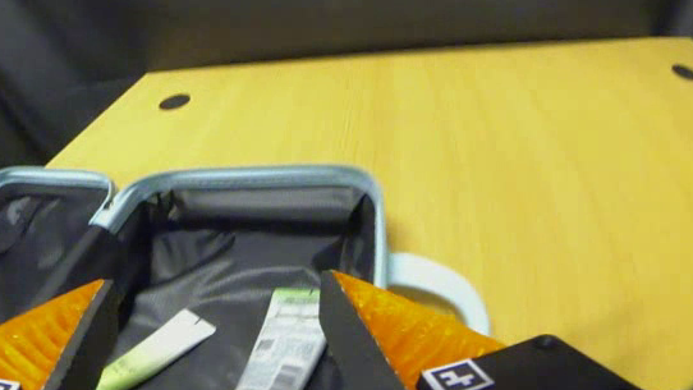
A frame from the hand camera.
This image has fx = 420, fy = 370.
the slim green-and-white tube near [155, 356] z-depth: 10.5 in.
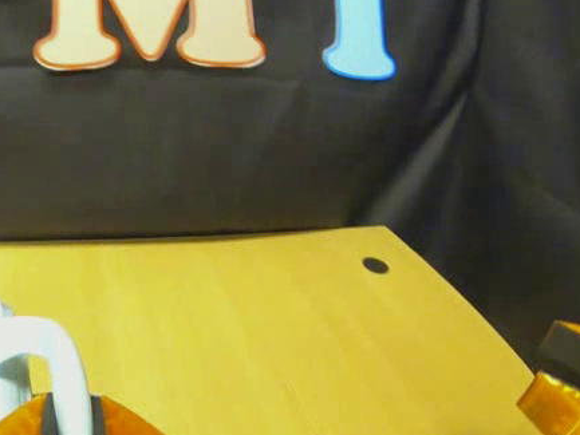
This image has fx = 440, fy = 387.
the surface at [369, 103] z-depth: 30.1 in.
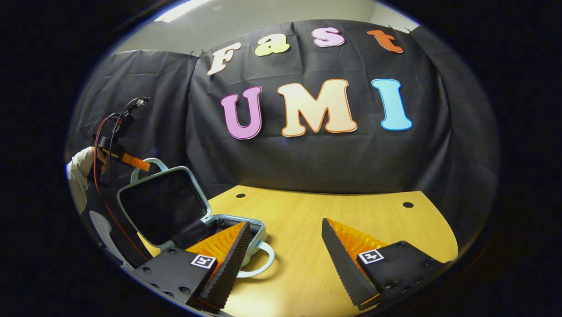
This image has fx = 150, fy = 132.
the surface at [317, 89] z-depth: 24.5 in.
